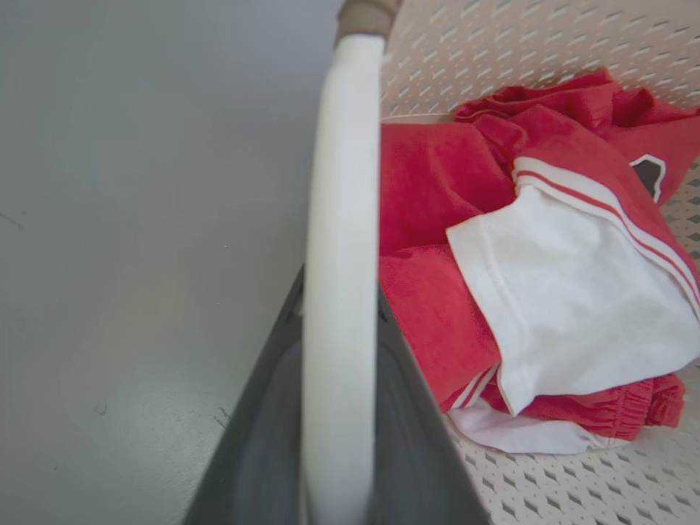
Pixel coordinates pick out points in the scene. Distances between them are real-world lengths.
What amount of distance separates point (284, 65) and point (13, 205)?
20.1cm

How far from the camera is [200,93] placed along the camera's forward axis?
234 mm

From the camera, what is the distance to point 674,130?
178 mm

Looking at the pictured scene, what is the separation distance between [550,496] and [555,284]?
10.5 centimetres

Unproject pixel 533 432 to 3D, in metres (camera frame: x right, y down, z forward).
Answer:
(0.090, 0.084, 0.183)

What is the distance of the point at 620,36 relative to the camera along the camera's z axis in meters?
0.160

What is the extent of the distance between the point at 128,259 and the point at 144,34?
0.494 feet

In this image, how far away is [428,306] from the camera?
0.443ft

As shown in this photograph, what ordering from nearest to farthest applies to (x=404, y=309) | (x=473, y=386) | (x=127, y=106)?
(x=404, y=309) < (x=473, y=386) < (x=127, y=106)

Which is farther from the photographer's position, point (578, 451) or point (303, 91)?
point (303, 91)

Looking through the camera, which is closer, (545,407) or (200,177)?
(545,407)

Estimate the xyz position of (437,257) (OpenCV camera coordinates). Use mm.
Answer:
(33, -2, 140)

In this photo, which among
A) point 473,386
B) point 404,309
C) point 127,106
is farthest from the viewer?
point 127,106

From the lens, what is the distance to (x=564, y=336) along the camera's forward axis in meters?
0.155

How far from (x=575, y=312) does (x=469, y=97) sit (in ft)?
0.387

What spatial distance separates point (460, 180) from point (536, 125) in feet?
0.148

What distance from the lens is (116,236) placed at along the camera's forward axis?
224 millimetres

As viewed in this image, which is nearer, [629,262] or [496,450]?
[629,262]

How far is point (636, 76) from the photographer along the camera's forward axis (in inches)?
7.06

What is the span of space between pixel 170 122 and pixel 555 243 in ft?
0.771

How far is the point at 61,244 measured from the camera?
0.697ft

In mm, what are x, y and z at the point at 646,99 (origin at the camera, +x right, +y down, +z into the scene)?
(148, -81, 180)

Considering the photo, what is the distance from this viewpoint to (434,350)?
13.6cm
